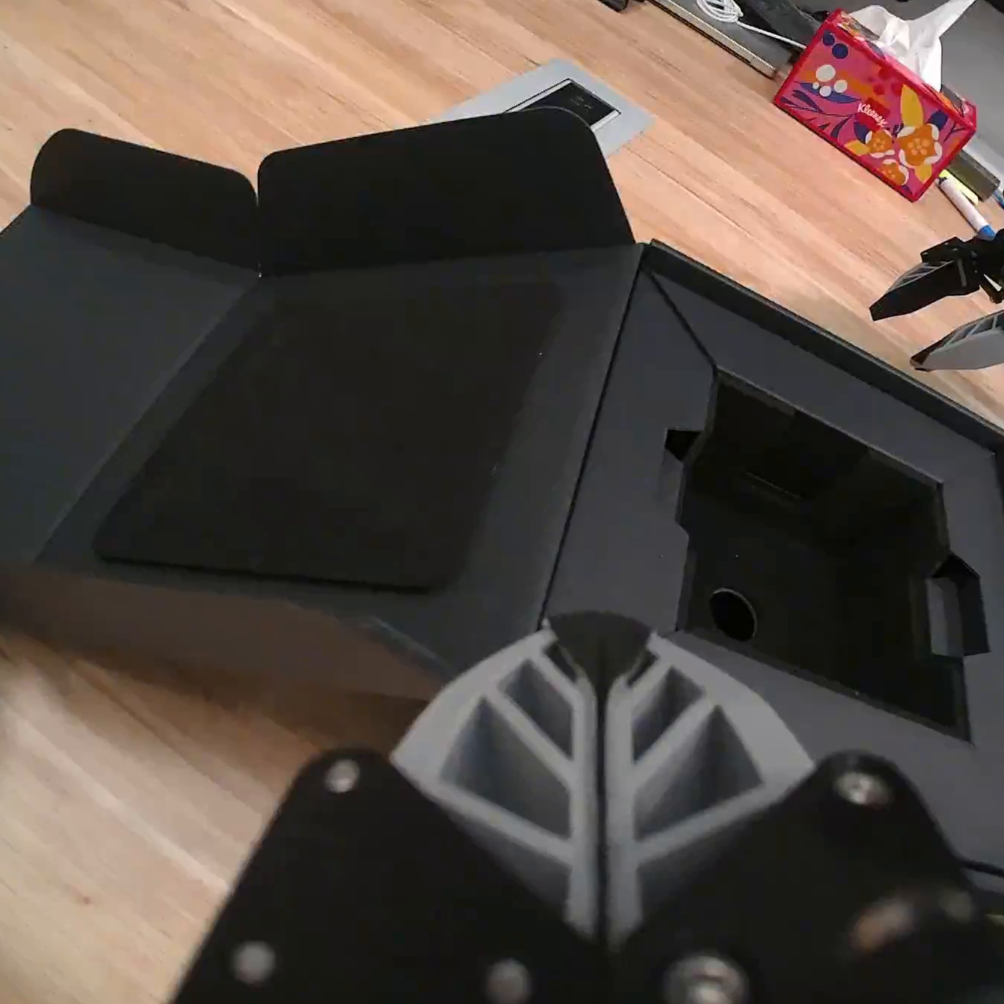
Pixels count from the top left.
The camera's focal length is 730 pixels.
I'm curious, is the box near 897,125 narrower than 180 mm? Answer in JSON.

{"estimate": true}

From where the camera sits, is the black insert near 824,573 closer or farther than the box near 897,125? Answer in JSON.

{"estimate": "closer"}

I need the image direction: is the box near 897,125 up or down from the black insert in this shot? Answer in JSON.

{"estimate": "up"}

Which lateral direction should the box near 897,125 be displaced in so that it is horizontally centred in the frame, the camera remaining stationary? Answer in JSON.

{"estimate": "left"}

